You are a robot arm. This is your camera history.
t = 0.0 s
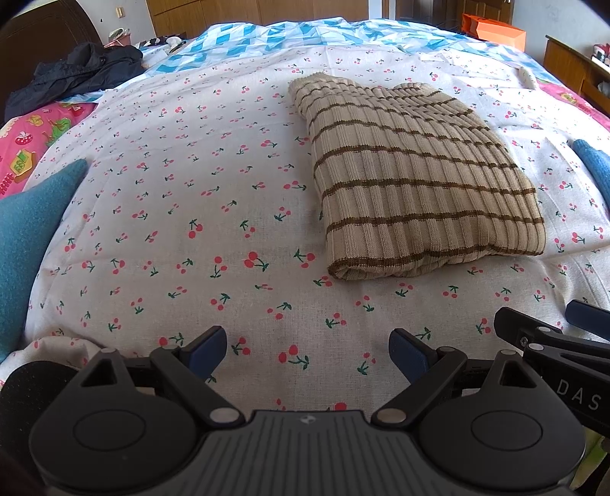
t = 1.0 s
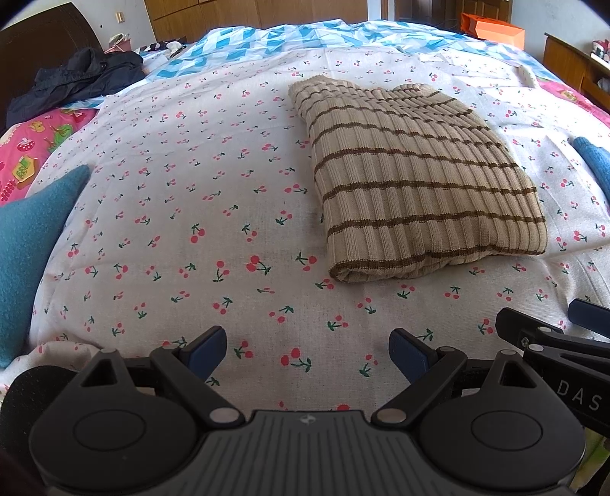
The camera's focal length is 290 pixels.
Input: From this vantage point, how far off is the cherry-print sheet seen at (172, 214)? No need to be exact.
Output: 242 mm.
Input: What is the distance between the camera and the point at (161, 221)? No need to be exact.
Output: 240 mm.
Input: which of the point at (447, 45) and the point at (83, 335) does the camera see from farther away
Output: The point at (447, 45).
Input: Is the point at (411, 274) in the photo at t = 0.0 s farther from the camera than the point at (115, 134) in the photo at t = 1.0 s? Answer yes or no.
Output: No.
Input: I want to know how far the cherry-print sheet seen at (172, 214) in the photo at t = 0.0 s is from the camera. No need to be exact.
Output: 234 mm.
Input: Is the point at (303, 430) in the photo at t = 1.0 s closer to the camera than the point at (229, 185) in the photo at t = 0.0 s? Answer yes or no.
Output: Yes.
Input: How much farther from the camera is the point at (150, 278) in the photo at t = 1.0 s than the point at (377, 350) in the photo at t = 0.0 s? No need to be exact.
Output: 47 mm.
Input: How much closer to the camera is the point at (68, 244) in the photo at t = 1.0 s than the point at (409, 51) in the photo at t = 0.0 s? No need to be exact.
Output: 275 mm.
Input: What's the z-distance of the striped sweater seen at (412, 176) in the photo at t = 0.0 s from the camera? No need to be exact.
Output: 178 mm.
